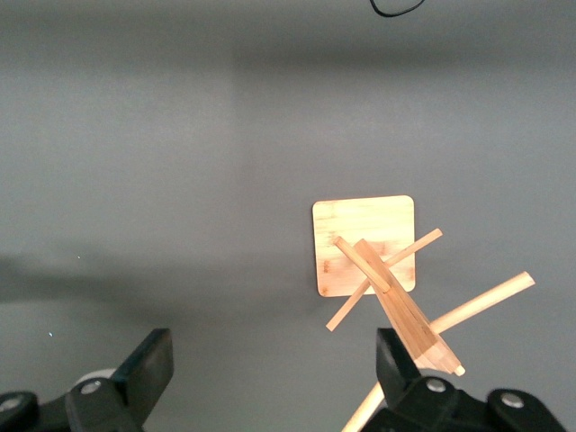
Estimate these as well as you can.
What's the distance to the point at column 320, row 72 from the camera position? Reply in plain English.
That's 0.546 metres.

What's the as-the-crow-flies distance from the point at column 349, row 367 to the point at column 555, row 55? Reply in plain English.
Straight line: 0.604 metres.

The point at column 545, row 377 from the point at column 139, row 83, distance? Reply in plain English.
Around 0.852 metres, point to point.

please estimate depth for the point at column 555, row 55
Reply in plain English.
I'd estimate 0.533 metres.

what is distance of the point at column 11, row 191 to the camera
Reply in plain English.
The camera is 0.584 metres from the point at column 11, row 191.

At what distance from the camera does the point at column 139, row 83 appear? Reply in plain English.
It's roughly 0.554 metres from the lens.

